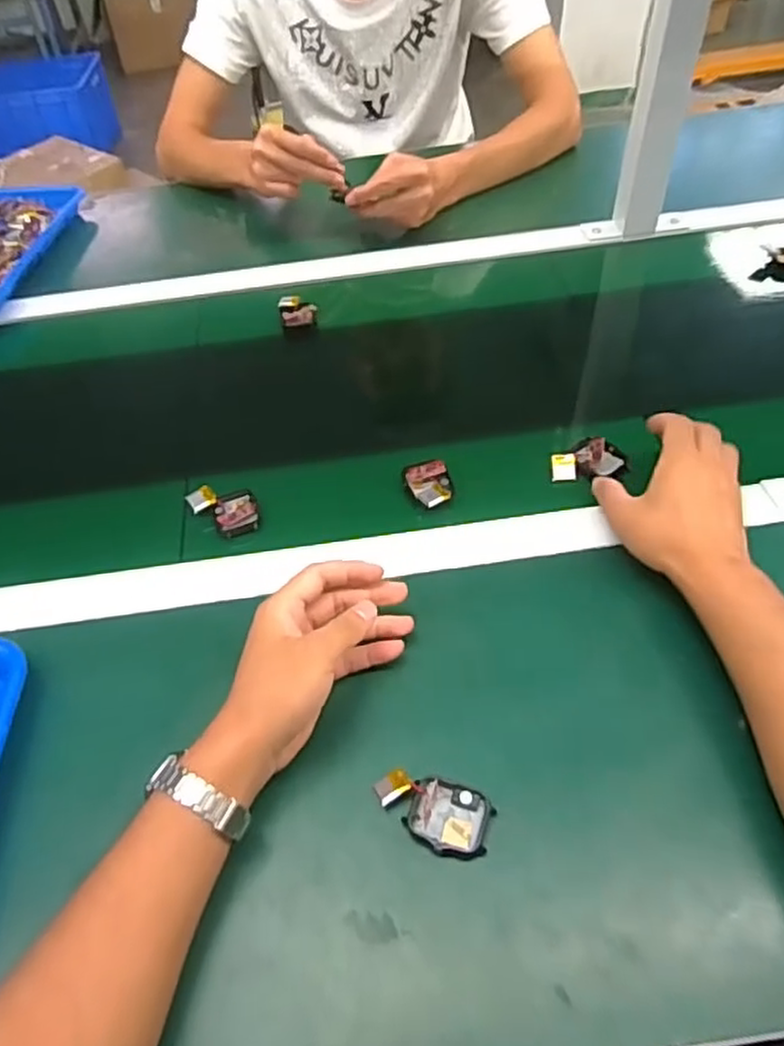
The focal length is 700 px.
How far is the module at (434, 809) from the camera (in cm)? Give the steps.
Opposite edges: (374, 786), (489, 822)
Actual span ≈ 7.1 cm
Span in the image = √((489 − 374)² + (822 − 786)²) = 121 px
Depth = focal length × actual span ÷ span in the image = 700 × 7.1 ÷ 121 = 41.1 cm
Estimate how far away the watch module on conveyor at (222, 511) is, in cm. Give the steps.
Opposite edges: (187, 506), (260, 517)
Actual span ≈ 6.0 cm
Span in the image = √((260 − 187)² + (517 − 506)²) = 74 px
Depth = focal length × actual span ÷ span in the image = 700 × 6.0 ÷ 74 = 56.8 cm
